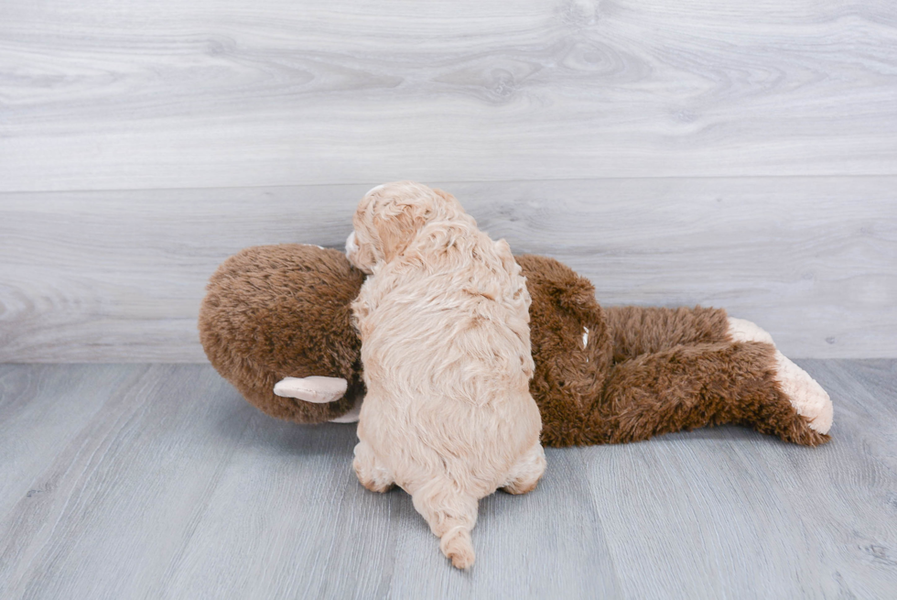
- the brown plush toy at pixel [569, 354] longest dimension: 21 inches
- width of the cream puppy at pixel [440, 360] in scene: 5 inches
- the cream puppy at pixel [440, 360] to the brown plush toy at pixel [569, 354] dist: 6 inches
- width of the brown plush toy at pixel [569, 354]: 6 inches
